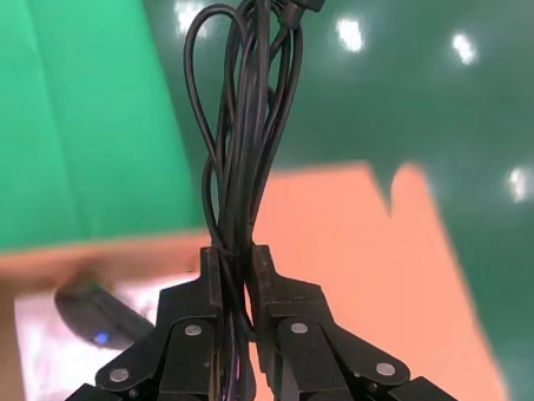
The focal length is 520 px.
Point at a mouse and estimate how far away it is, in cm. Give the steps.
Location: (101, 319)
Opposite edges: (82, 338), (115, 296)
Size in pixels = sqrt((115 - 82)^2 + (338 - 296)^2) = 53 px
True size: about 3.5 cm
Depth = focal length * true size / size in pixels = 520 * 3.5 / 53 = 34.3 cm
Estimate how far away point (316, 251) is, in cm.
39.8
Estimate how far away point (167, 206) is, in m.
0.446
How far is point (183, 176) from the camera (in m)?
0.463
